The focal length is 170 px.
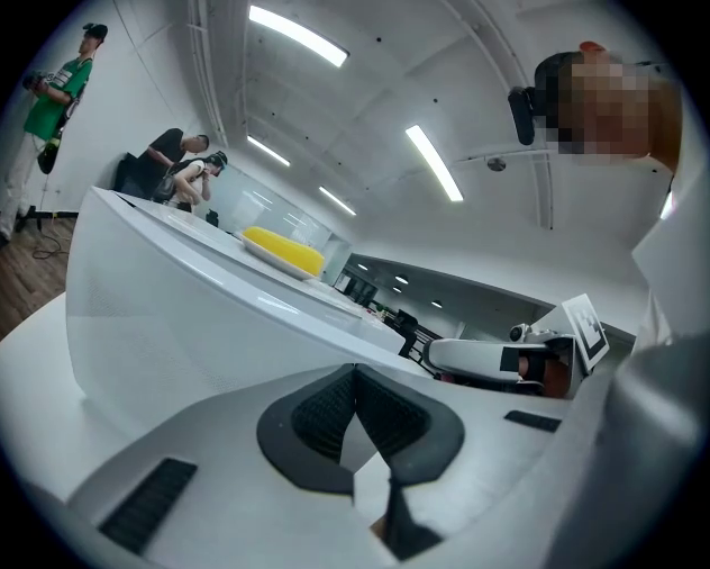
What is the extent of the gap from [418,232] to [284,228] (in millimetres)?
3837

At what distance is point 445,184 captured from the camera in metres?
1.925

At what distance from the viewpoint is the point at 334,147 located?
3.444 m

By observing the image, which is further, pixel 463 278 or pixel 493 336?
pixel 493 336

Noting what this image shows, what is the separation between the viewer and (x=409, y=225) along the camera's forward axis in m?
4.301

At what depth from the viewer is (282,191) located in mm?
4514

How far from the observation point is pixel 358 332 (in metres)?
0.248

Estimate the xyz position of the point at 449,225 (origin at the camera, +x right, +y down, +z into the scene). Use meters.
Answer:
(2.125, -1.319, 3.412)

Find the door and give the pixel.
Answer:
(164, 324)

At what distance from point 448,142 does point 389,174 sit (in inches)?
68.21

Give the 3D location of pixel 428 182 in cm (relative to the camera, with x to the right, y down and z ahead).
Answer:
(155.9, -215.1, 312.0)

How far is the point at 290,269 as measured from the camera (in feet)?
0.830

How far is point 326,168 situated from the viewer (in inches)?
166.38

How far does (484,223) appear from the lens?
9.246ft

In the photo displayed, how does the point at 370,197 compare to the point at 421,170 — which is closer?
the point at 421,170

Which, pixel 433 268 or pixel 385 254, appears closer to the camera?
pixel 433 268

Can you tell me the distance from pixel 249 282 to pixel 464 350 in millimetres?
214

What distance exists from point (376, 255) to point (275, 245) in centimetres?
469.3
